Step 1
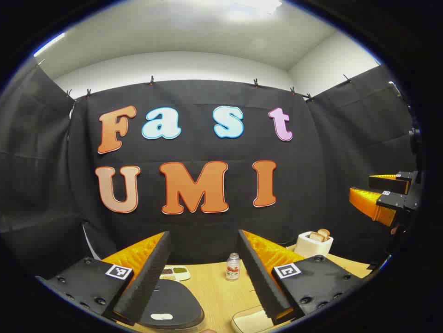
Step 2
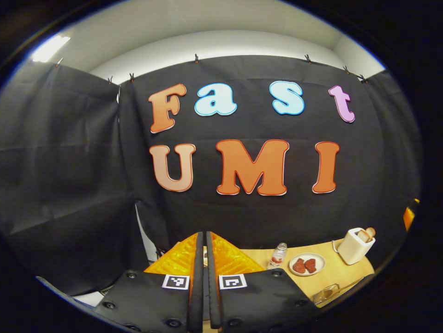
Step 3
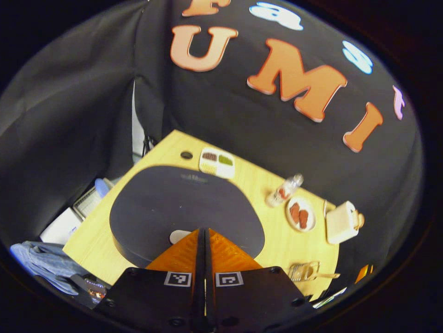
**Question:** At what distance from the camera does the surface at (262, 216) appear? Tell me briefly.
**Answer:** 537 millimetres.

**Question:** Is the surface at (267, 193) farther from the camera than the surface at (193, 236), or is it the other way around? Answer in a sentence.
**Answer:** My answer is the surface at (267, 193).

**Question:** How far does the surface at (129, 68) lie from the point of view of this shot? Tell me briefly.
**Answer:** Estimated at 528 millimetres.

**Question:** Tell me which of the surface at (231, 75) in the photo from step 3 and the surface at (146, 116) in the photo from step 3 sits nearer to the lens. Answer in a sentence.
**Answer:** The surface at (231, 75) in the photo from step 3 is closer to the camera.

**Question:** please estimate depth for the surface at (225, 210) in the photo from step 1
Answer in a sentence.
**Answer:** It's 770 millimetres away.

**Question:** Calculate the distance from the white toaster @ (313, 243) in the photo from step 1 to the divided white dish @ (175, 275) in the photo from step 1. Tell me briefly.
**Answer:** roughly 715 millimetres

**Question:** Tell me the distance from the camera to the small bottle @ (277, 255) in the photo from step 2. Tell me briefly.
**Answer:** Looks like 475 millimetres.

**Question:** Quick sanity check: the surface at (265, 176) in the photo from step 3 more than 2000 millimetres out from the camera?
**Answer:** no

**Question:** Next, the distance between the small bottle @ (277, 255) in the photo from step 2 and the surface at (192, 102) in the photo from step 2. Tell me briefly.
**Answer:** About 960 millimetres, straight-line.

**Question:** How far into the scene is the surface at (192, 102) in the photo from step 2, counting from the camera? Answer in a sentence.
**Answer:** The depth is 759 millimetres.

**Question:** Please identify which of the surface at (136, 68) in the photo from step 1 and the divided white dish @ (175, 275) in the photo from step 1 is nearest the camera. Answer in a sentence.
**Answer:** The divided white dish @ (175, 275) in the photo from step 1 is nearer.

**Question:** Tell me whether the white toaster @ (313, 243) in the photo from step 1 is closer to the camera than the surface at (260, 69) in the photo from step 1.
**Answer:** yes

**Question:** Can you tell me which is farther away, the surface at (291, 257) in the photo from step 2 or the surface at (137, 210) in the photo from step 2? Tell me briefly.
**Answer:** The surface at (137, 210) in the photo from step 2.

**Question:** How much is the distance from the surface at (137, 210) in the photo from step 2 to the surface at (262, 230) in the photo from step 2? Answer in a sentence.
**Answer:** I get 932 millimetres.

